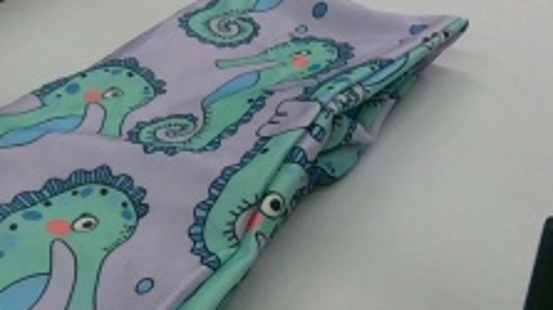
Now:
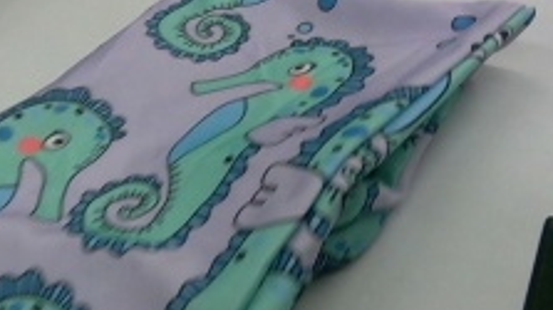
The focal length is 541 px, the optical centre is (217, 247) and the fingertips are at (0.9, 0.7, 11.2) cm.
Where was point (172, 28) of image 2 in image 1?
[199, 24]
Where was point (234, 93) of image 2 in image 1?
[249, 67]
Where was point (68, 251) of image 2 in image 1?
[131, 153]
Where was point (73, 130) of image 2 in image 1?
[125, 87]
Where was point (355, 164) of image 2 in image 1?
[342, 98]
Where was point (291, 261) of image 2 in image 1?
[299, 155]
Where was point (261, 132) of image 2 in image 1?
[273, 86]
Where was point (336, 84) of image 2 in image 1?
[326, 63]
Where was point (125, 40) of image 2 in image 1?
[162, 30]
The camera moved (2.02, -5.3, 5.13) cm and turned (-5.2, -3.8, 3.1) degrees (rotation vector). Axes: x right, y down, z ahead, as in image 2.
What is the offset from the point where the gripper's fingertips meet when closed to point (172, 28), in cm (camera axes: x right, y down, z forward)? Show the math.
Same point in image 1: (199, 24)
Lens distortion: small
With the camera's turn undone = (199, 24) rotated by (5.2, 3.8, -3.1) degrees = (221, -35)
Shift in y = -35 - 28 = -63 px
Pixels from centre = -35 - 247 = -282 px
Depth = (focal length * move down - pixels from centre * move ahead) / shift = (541 * (-5.3) - (-282) * 5.13) / (-63) = (-2867.3 - (-1446.66)) / (-63) = -1420.64 / (-63) = 22.5 cm
Right of the camera = (x - centre x) * depth / focal length = (172 - 217) * 22.5 / 541 = -1.9 cm
Down from the camera = (y - centre y) * depth / focal length = (28 - 247) * 22.5 / 541 = -9.1 cm
Offset = (right, down, depth) - fingertips = (-1.9, -9.1, 22.5) - (0.9, 0.7, 11.2) = (-2.8, -9.8, 11.3) cm
Between the fingers? no
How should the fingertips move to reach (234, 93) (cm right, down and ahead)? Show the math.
Same point in image 1: (249, 67)
Lens distortion: small
With the camera's turn undone = (249, 67) rotated by (5.2, 3.8, -3.1) degrees = (275, 7)
Shift in y = 7 - 93 = -86 px
Pixels from centre = 7 - 247 = -240 px
Depth = (focal length * move down - pixels from centre * move ahead) / shift = (541 * (-5.3) - (-240) * 5.13) / (-86) = (-2867.3 - (-1231.2)) / (-86) = -1636.1 / (-86) = 19.0 cm
Right of the camera = (x - centre x) * depth / focal length = (234 - 217) * 19.0 / 541 = 0.6 cm
Down from the camera = (y - centre y) * depth / focal length = (93 - 247) * 19.0 / 541 = -5.4 cm
Offset = (right, down, depth) - fingertips = (0.6, -5.4, 19.0) - (0.9, 0.7, 11.2) = (-0.3, -6.1, 7.8) cm
Between the fingers? no
